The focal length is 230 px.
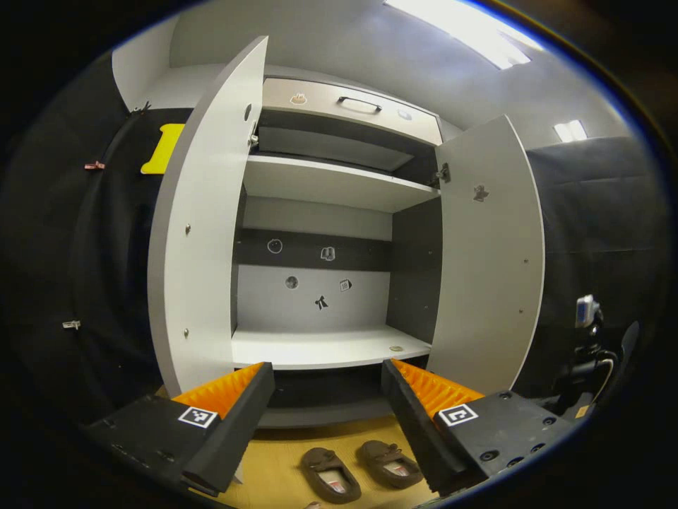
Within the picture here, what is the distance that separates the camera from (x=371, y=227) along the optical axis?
75.3 centimetres

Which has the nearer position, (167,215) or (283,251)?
(167,215)

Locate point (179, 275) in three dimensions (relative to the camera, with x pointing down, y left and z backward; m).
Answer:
(0.018, 0.125, -0.145)

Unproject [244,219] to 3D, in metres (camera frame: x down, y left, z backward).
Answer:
(-0.122, 0.285, -0.637)

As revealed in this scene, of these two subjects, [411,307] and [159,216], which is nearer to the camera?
[159,216]

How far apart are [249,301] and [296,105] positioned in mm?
625

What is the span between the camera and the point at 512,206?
32.4cm

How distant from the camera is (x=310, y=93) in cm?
44.0

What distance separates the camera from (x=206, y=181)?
183mm

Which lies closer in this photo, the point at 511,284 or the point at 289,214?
the point at 511,284

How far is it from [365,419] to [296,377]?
0.29m

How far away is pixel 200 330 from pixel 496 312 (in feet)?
1.55

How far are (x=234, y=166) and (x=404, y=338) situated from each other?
62.4 centimetres

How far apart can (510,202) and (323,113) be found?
0.47 metres

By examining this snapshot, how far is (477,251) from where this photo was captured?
41.3cm

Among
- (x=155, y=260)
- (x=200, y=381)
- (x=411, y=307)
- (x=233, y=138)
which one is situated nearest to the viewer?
(x=155, y=260)

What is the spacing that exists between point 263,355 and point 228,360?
0.11 m

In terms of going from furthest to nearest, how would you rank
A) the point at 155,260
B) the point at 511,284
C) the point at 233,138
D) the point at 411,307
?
1. the point at 411,307
2. the point at 511,284
3. the point at 233,138
4. the point at 155,260

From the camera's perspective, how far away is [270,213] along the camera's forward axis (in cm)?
66.2

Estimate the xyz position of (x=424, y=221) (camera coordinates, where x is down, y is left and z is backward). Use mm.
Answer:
(-107, -246, -608)

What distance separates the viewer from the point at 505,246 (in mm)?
343

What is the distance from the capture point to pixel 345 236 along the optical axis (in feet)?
2.38

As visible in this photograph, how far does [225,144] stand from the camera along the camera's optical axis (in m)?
0.22
